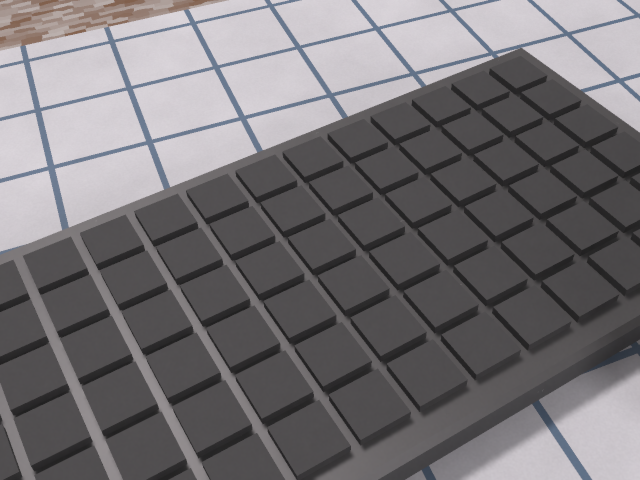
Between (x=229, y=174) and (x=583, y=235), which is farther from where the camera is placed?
(x=229, y=174)

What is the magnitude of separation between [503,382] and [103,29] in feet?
0.846

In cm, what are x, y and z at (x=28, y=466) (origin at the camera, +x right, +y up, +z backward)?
(-7.6, -5.9, -20.3)

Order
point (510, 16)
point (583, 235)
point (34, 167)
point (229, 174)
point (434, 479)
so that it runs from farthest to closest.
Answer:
point (510, 16) > point (34, 167) > point (229, 174) > point (583, 235) > point (434, 479)

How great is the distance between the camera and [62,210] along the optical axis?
287 mm

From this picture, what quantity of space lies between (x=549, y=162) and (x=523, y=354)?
84 millimetres

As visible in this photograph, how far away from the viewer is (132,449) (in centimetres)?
20.2

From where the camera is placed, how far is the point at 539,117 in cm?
29.0

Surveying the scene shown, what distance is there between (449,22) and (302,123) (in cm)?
10.0

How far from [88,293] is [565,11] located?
0.858ft

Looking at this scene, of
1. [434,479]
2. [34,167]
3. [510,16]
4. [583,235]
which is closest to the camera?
[434,479]

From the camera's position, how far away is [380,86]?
0.334 m

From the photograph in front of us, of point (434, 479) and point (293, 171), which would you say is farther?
point (293, 171)

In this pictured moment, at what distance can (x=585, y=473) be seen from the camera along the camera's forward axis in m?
0.213

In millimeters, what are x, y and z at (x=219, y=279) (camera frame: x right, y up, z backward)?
(-31, -12, -241)

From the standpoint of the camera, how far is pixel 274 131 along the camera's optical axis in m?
0.315

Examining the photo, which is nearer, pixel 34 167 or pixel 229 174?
pixel 229 174

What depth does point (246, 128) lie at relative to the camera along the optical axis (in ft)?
1.040

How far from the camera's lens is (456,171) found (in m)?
0.271

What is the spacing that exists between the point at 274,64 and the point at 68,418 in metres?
0.193

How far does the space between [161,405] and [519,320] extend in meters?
0.105

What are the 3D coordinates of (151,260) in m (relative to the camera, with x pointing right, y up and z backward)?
(-0.053, -0.006, -0.247)

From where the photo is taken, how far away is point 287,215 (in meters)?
0.259
